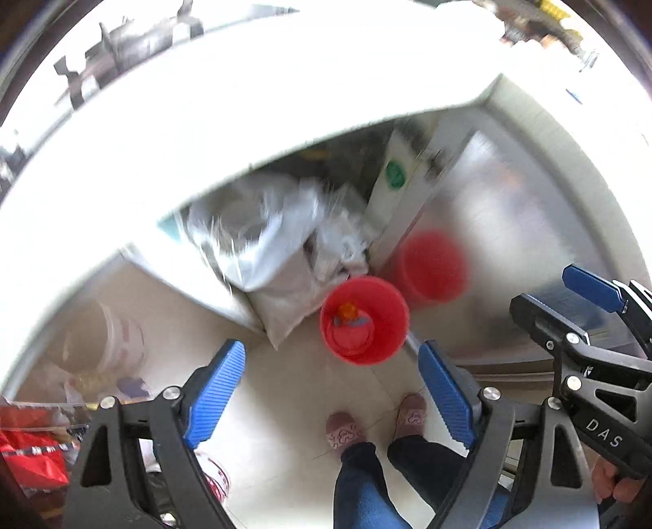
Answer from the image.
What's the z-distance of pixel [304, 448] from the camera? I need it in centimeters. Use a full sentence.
From the viewpoint of this photo, pixel [304, 448] is 65.0 centimeters away.
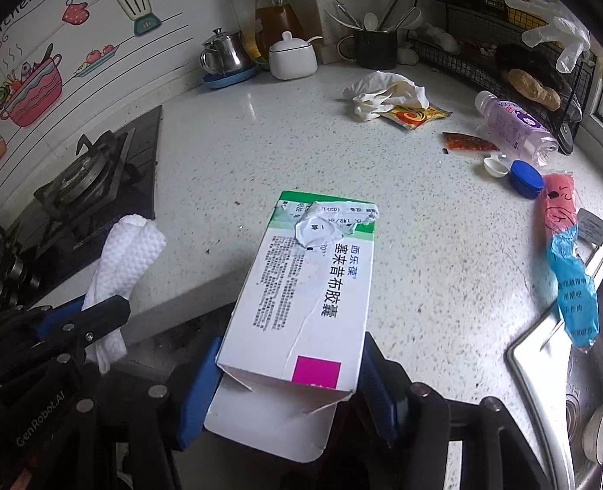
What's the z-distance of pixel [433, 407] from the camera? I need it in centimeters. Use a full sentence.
From the viewpoint of this photo, pixel [433, 407] is 6.1 centimeters away.
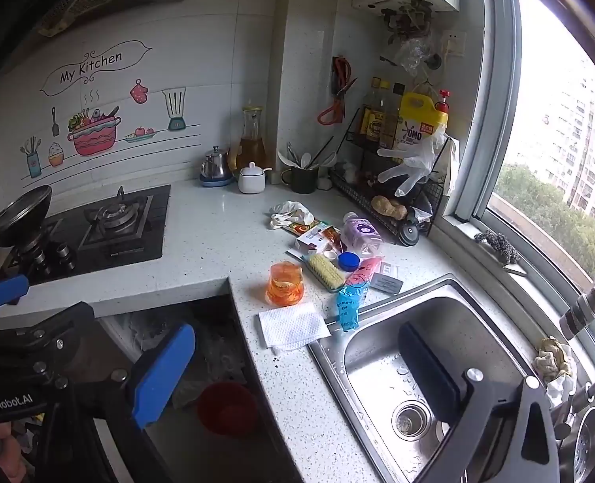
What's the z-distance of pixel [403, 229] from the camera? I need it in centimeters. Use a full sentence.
From the viewpoint of this photo, pixel [403, 229] is 54.8 centimeters away.
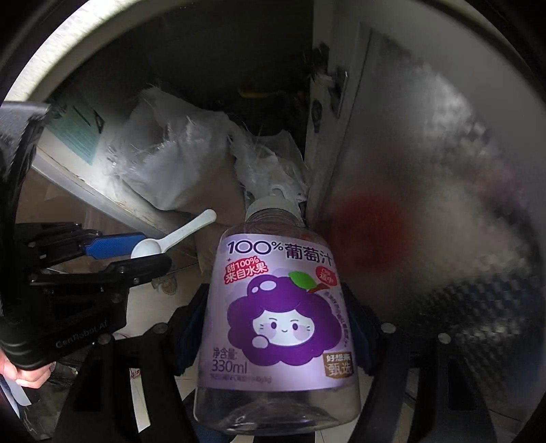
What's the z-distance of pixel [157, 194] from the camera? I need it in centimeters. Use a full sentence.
From the viewpoint of this photo, pixel [157, 194] is 31.1 centimeters away.
